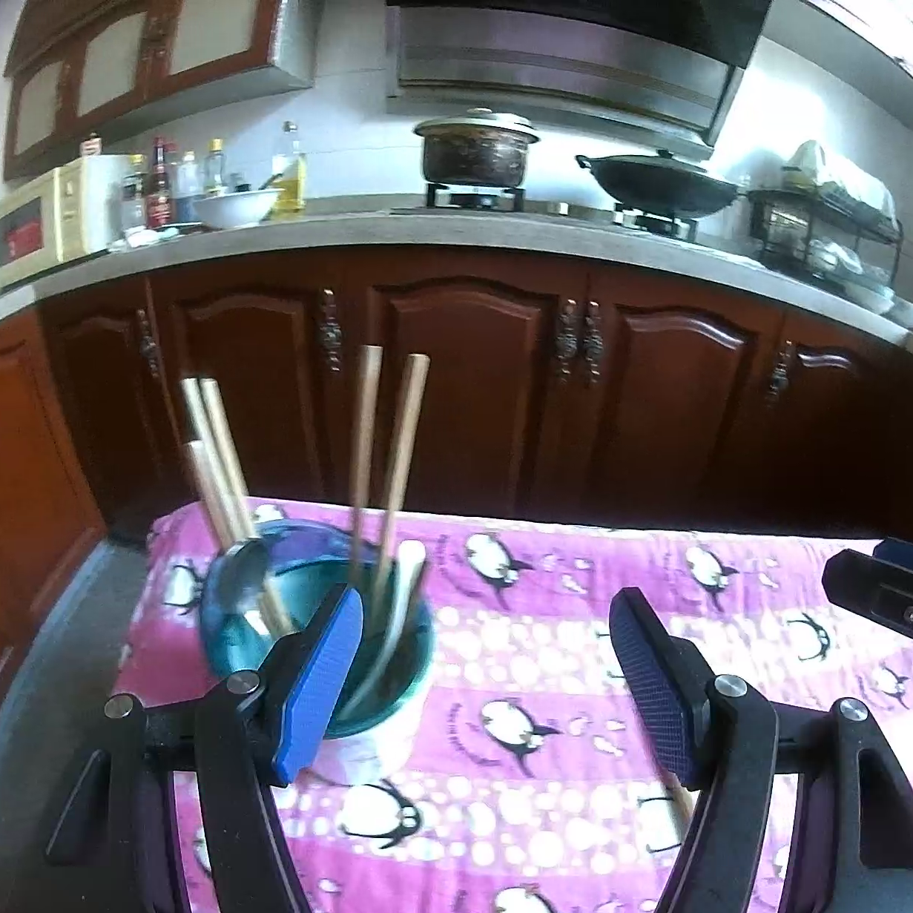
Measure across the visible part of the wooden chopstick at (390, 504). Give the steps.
Actual size ~ 14.0 cm
Opposite edges: (371, 609), (418, 354)
Apparent size = sqrt((418 - 371)**2 + (609 - 354)**2) = 259 px
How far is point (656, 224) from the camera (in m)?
0.829
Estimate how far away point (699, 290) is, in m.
0.660
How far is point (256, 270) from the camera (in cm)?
63.1
